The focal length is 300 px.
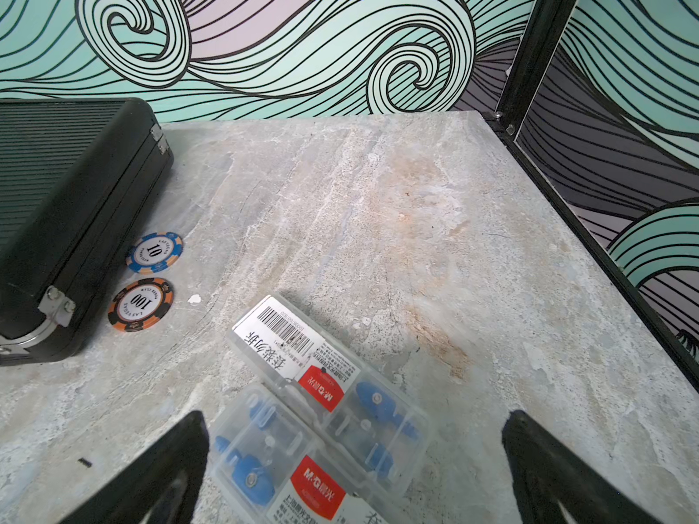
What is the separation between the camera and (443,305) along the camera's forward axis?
223mm

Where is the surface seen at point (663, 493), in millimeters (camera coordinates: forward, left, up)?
(156, -164, -113)

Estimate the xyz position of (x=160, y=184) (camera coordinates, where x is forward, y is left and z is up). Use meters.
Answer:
(0.277, 0.178, 0.068)

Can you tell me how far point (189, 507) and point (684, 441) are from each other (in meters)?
0.26

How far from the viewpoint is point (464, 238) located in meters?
0.27

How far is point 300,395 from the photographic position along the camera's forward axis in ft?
0.53

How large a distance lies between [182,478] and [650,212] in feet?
1.33

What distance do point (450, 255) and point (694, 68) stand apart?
248 millimetres

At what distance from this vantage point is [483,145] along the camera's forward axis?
14.72 inches

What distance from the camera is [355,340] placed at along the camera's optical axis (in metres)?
0.20

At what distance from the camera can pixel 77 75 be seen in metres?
0.37

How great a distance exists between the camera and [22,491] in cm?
14.1

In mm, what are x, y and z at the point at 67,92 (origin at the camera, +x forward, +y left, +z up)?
(378, 364, 204)

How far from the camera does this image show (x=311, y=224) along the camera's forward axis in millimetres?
271

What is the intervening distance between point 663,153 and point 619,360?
0.658 feet

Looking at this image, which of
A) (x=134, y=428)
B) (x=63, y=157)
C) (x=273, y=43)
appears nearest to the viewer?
(x=134, y=428)

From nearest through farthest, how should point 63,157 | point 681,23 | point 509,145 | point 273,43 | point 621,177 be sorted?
point 63,157
point 681,23
point 621,177
point 273,43
point 509,145

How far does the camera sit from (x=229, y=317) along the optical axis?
20.3 cm

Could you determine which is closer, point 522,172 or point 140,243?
point 140,243

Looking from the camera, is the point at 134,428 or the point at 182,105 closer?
the point at 134,428

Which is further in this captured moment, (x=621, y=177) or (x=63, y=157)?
(x=621, y=177)

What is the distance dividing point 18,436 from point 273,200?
0.22 meters

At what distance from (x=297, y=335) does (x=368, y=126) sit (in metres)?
0.30
